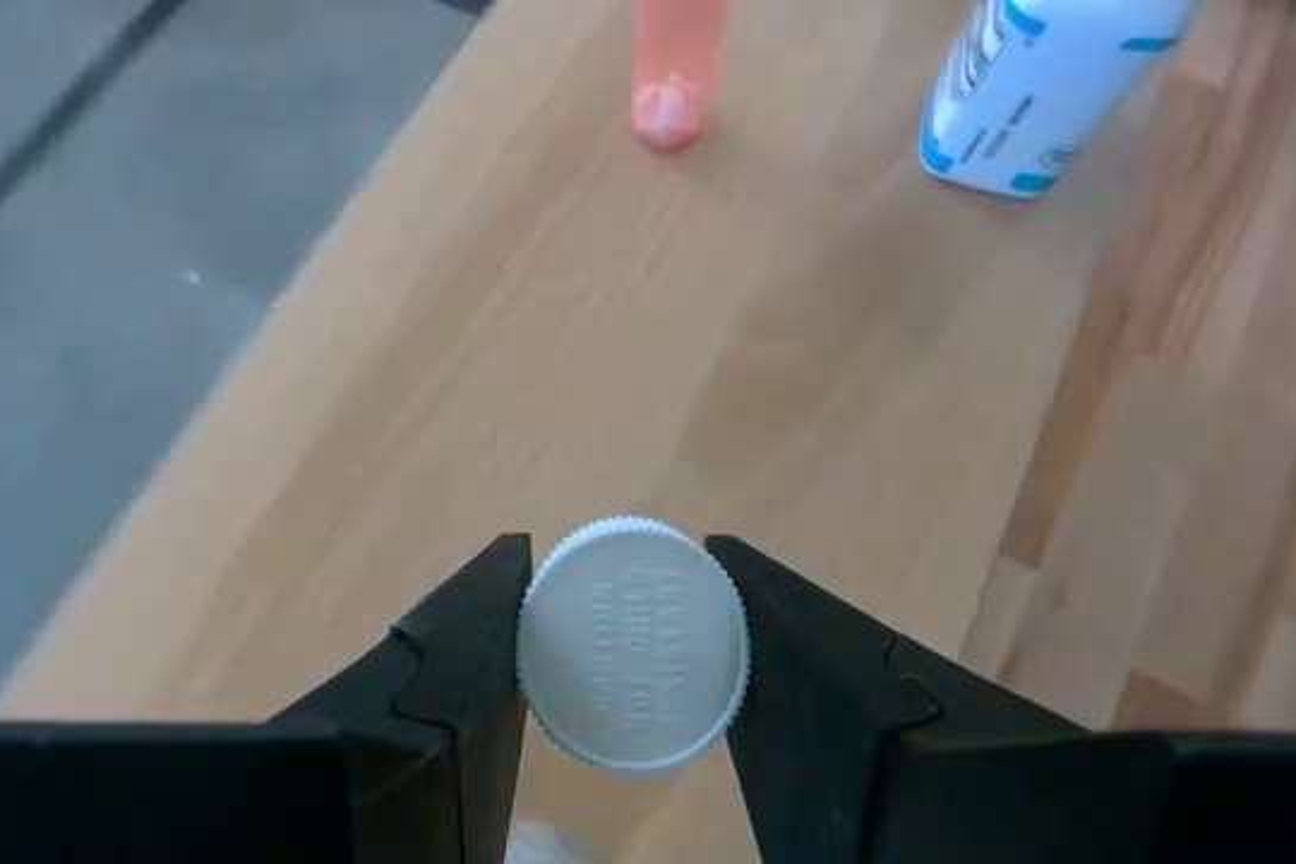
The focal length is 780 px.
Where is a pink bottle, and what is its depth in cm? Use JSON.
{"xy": [673, 68], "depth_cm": 20.4}
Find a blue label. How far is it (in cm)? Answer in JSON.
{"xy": [1030, 90], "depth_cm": 18.1}
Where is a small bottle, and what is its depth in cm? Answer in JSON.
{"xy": [630, 642], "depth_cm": 8.4}
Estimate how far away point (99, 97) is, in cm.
153.3
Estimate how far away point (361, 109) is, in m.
1.489
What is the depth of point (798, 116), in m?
0.224
